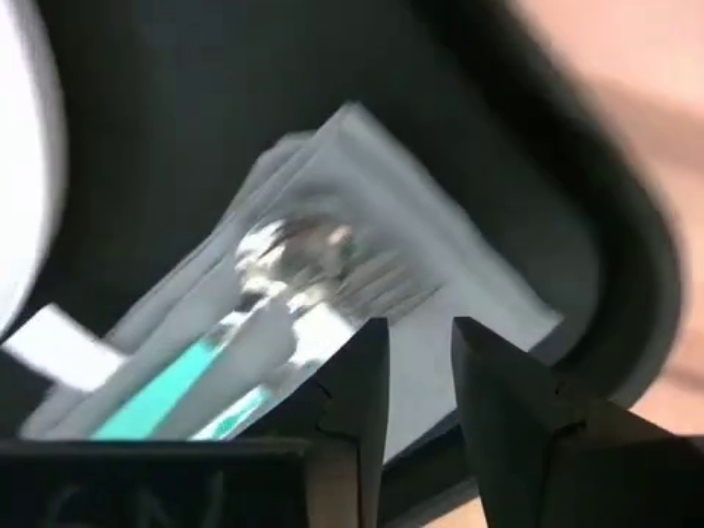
How far is point [241, 191] located from point [291, 137]? Answer in cm. Reply in plain English.

Roughly 3 cm in a straight line.

how far away is point [434, 239] from point [566, 178]
Answer in cm. Reply in plain English.

approx 5 cm

In this picture, how far from the camera is point [566, 178]? Answer in cm. Reply in plain English.

Depth: 16 cm.

